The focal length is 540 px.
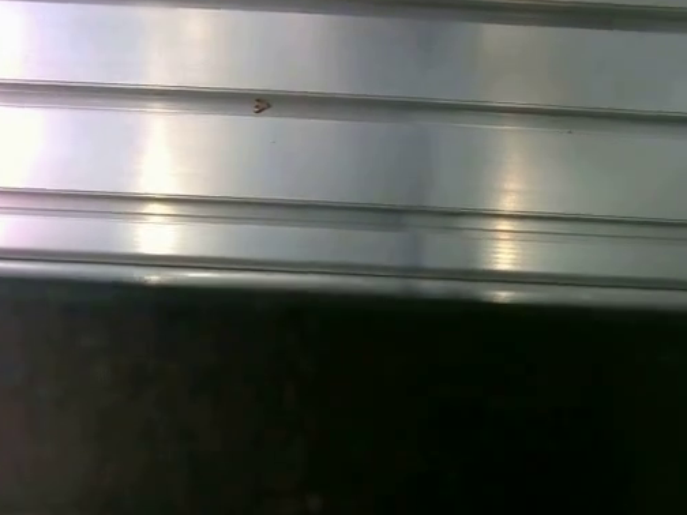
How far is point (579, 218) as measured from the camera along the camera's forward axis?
8.12 inches

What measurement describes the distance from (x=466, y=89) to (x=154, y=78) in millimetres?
114

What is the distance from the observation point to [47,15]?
194mm

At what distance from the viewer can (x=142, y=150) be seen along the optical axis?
0.196m

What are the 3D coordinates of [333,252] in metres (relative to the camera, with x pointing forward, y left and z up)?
(0.198, 0.004, 0.002)

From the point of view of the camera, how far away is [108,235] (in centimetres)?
19.2

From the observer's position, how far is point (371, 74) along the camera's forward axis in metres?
0.203

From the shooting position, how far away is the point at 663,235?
20.7 centimetres

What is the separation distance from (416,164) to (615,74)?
82 millimetres

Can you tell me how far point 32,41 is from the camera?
0.633 ft

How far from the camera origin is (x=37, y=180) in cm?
19.2

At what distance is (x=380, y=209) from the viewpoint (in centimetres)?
20.1

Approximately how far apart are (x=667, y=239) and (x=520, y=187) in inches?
2.24

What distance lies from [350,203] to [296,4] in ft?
0.251

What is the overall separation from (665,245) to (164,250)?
0.599 ft

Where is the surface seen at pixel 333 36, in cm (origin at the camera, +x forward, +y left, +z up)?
(20.3, 0.4, 8.1)

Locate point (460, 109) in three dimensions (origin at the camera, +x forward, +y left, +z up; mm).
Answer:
(207, -43, 55)

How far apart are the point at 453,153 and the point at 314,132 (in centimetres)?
5.2
